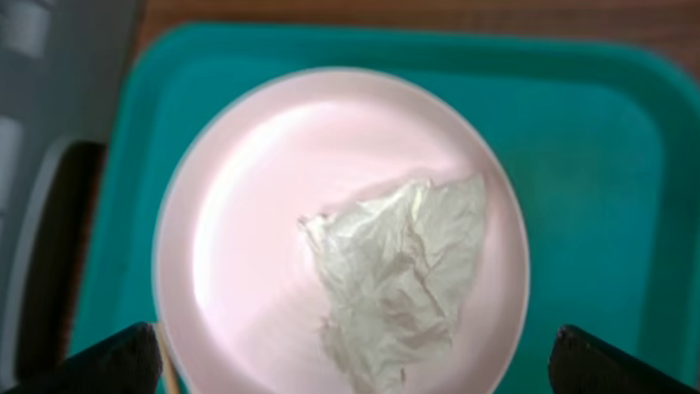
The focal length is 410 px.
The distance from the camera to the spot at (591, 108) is 0.188 metres.
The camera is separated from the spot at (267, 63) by 0.241 metres.
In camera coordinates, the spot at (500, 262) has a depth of 0.180 metres.
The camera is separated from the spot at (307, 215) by 0.220 metres.
